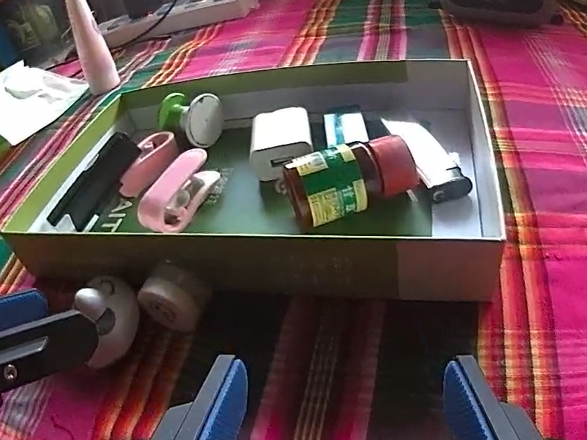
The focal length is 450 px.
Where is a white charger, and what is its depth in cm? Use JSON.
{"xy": [281, 136], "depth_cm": 22.8}
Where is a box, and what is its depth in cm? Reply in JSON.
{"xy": [411, 248], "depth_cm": 15.1}
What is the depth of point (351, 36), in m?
0.379
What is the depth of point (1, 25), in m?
0.516
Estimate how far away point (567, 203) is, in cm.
20.1
